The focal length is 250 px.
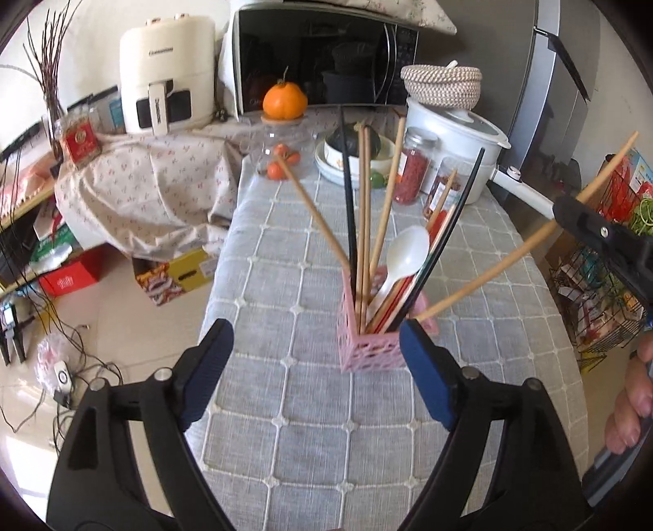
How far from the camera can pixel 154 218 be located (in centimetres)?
50.3

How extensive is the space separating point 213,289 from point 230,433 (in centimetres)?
19.2

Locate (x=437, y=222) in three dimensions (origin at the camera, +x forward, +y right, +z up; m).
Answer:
(0.216, 0.115, 0.033)

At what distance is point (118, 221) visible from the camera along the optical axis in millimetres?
459

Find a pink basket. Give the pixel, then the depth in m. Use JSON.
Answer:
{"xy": [367, 351], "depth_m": 0.209}

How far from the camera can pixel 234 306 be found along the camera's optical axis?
0.987 ft

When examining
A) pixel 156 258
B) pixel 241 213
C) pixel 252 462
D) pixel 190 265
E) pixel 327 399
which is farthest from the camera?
pixel 190 265

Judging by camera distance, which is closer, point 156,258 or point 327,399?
point 327,399

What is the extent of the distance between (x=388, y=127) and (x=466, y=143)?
350 millimetres

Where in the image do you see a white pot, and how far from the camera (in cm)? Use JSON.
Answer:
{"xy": [453, 135], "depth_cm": 35.6}

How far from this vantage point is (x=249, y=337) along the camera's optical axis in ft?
0.91

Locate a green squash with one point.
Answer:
(349, 141)

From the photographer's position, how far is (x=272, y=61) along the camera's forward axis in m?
0.38

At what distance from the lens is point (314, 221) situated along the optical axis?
407mm

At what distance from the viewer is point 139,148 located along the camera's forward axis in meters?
0.41

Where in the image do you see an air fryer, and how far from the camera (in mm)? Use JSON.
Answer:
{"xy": [165, 78], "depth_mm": 347}

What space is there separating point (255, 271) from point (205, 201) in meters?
0.33

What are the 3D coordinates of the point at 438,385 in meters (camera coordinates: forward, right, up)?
(0.069, 0.042, -0.043)

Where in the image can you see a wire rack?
[604, 294]

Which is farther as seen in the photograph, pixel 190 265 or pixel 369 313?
pixel 190 265

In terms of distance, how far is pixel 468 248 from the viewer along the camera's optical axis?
0.39m

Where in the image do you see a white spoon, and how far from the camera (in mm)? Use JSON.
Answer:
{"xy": [404, 253], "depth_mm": 210}

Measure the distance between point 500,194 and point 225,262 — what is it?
2.349 feet
